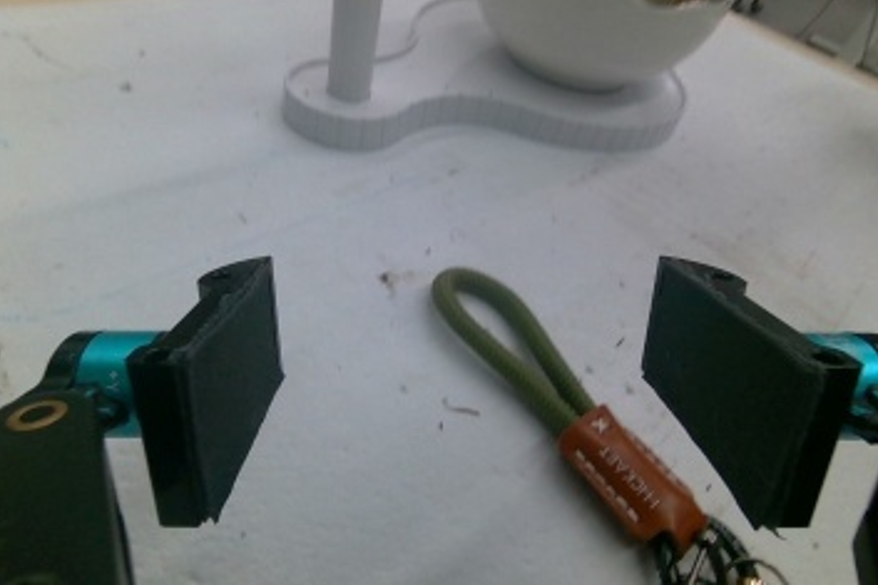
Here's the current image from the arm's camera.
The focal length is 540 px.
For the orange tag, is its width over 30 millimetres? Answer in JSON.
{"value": false}
